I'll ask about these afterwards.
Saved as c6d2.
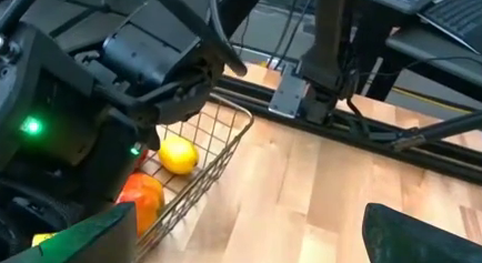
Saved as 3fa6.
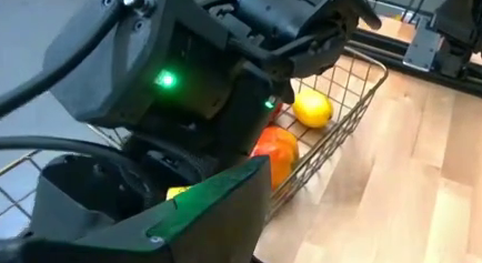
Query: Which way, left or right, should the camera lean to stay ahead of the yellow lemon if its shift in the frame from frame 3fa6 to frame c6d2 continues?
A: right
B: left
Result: B
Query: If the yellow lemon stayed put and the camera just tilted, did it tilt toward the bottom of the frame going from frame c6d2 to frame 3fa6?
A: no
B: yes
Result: B
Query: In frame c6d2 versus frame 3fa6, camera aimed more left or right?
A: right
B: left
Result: A
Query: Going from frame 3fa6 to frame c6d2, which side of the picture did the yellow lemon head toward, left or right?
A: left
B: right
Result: A
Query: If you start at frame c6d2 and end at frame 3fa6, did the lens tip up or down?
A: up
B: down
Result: B
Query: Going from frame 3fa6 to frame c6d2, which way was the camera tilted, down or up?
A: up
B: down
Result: A
